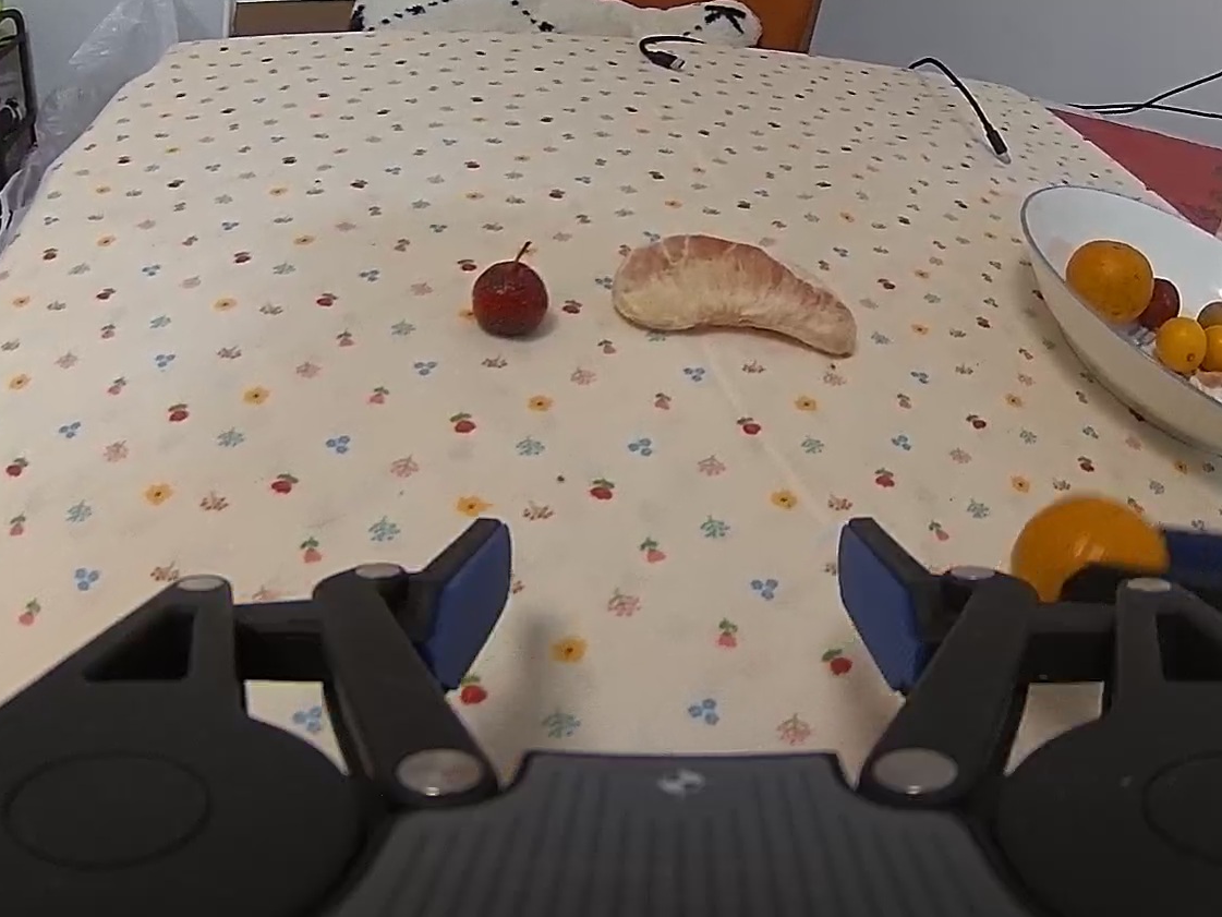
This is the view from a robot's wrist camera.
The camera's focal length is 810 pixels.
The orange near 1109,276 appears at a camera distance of 13 inches.
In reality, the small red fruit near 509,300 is 1 inch wide.
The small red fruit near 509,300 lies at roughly 10 inches from the camera.
